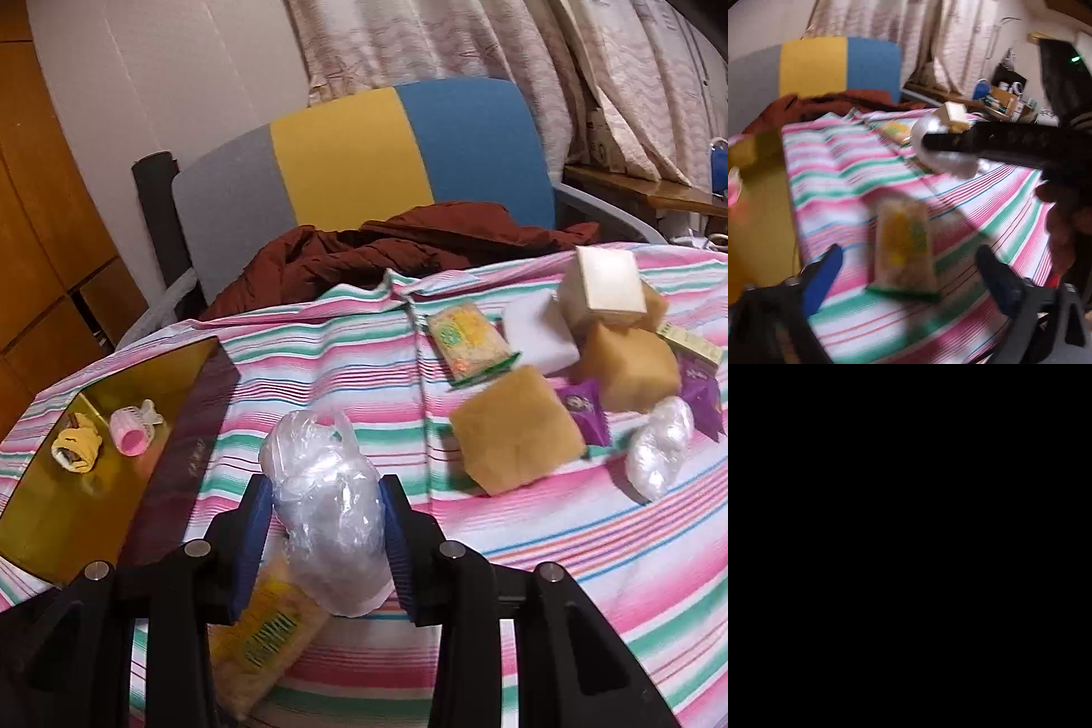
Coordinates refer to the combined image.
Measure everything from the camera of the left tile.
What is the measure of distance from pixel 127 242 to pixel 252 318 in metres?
1.238

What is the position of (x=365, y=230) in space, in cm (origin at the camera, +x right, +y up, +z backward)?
(0.7, 23.6, -57.6)

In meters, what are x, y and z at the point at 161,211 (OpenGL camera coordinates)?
(-0.693, 0.562, -0.980)

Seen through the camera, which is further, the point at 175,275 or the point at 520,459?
the point at 175,275

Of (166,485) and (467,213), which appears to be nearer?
(166,485)

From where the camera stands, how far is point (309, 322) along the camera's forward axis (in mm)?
419

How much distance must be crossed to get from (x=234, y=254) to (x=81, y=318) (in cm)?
66.4

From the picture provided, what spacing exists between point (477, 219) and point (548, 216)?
20.26 inches

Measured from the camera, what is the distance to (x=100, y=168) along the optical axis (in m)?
0.963

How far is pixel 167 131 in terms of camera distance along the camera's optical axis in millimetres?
925

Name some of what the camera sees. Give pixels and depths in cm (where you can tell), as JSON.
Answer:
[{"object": "pink roller", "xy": [129, 432], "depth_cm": 28.4}, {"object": "white block", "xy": [538, 337], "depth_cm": 25.9}, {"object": "gold tray", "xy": [52, 505], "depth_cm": 26.6}, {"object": "chair", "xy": [348, 157], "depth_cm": 82.1}, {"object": "cream box", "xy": [606, 286], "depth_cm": 20.0}, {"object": "crumpled clear plastic bag", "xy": [325, 505]}]

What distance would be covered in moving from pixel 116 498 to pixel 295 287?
1.375 ft

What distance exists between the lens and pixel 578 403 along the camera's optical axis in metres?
0.189

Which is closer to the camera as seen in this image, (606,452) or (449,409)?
(606,452)

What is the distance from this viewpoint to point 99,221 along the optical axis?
1.074m

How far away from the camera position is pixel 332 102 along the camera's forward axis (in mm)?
786

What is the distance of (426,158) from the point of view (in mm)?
805

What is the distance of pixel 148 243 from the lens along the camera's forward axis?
1.203 meters
